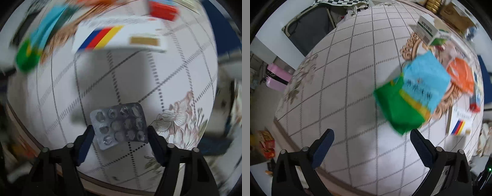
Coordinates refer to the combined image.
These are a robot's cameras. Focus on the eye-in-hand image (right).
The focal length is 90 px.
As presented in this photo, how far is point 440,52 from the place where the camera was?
20.3cm

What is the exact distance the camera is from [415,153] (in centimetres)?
15.1

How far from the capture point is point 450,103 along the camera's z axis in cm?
17.1

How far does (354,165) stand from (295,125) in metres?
0.154

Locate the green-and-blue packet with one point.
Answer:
(410, 96)

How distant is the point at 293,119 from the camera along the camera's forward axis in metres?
0.156

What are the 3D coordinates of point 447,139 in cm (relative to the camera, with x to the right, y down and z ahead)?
(18.3, 8.9, 15.5)

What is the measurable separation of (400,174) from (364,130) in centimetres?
12.1

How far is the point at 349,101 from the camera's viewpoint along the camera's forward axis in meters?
0.168

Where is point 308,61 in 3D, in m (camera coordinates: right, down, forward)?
(-0.165, -0.107, 0.184)

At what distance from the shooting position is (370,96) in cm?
17.0

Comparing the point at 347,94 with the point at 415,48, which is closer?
the point at 347,94

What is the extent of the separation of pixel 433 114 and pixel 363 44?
8.96 inches

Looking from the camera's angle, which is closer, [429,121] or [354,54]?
[429,121]

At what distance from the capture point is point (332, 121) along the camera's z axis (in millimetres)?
160

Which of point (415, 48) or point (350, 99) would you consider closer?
point (350, 99)

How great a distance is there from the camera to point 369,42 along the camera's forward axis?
0.197 m

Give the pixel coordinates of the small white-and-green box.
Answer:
(428,30)

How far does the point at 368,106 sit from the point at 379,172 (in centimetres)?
13.3
